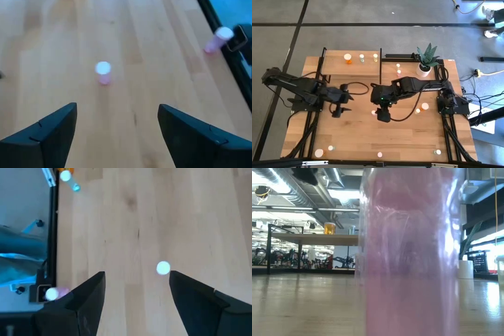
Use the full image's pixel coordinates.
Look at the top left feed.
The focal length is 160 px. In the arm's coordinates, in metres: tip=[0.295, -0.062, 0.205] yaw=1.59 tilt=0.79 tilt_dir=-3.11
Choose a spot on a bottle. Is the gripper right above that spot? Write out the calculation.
Bottle: at (103, 71)
Spot straight below the gripper: (112, 142)
Offset right in the picture ≈ -0.013 m
Offset up in the picture ≈ 0.112 m
Picture right, in the arm's axes = (cos(yaw), sin(yaw)) = (cos(1.59), sin(1.59)) = (-0.019, 1.000)
Picture up, in the arm's axes = (-sin(yaw), cos(yaw)) = (-1.000, -0.019)
Move = offset right · picture right + offset up · picture up = -0.013 · (-0.019, 1.000) + 0.112 · (-1.000, -0.019) = (-0.112, -0.015) m
New position = tip + move = (0.295, -0.062) + (-0.112, -0.015) = (0.183, -0.077) m
Length of the move = √((-0.112)² + (-0.015)²) = 0.113 m
Lined up (within 0.02 m)? 0.113 ≥ 0.02, so no
